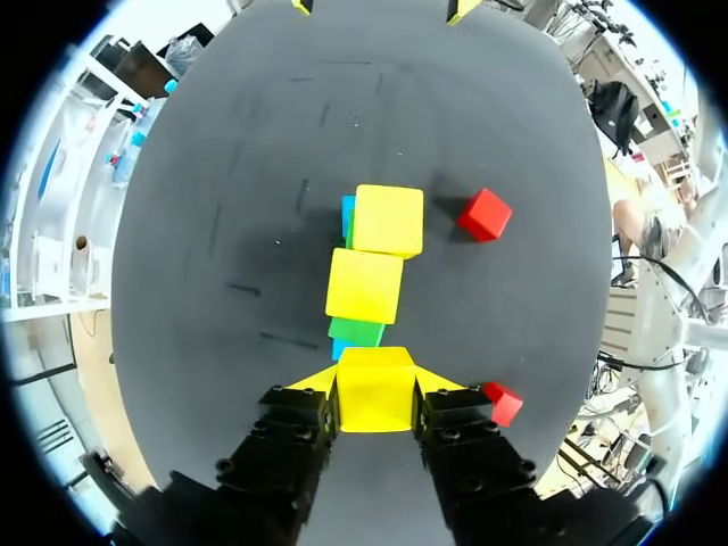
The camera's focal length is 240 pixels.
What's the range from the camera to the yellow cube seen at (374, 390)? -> That's 3.3 in.
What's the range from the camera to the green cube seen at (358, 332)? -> That's 5.2 in.
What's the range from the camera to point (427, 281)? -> That's 7.6 in.
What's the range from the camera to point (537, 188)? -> That's 7.8 in.
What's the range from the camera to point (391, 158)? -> That's 7.6 in.
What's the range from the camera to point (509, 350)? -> That's 7.7 in.
